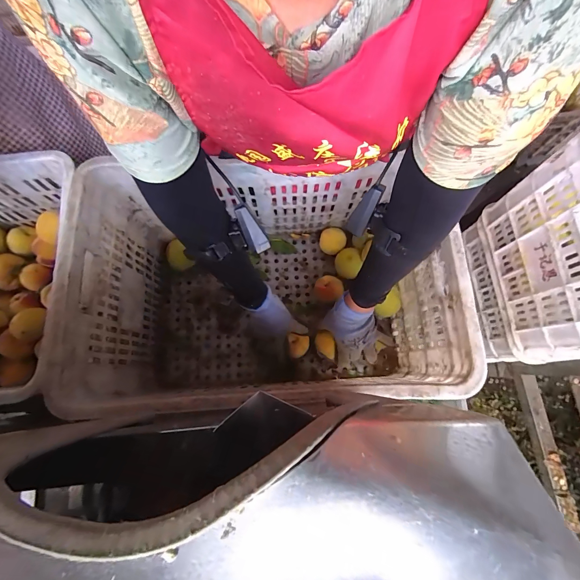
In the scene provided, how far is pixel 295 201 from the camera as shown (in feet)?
1.791

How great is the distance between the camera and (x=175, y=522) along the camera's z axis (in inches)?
3.43

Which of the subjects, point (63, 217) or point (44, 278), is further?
point (44, 278)

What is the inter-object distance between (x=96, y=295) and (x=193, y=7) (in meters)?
0.399

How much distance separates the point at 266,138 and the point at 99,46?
125 mm

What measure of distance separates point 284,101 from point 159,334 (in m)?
0.529

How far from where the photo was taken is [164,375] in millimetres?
616

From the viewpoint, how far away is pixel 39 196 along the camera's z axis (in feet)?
1.782

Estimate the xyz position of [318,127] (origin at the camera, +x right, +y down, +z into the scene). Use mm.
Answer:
(23, -132, 248)

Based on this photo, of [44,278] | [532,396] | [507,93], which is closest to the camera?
[507,93]

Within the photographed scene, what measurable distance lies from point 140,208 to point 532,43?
1.851 feet

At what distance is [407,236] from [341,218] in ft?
0.883

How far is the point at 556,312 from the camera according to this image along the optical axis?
1.793ft

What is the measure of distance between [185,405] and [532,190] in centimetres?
68.3

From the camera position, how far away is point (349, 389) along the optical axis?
0.363 m

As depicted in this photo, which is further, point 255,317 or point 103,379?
point 255,317

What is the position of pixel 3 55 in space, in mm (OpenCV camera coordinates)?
(-459, -375, 489)

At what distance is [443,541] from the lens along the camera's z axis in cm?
7.8

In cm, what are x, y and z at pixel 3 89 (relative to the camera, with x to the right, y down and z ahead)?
(-46.4, -32.4, 49.5)

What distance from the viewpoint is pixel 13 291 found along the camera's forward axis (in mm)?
613

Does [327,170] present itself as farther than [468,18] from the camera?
Yes

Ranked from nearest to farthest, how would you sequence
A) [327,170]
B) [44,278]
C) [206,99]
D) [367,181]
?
[206,99] < [327,170] < [367,181] < [44,278]

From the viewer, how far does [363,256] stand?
0.612 metres
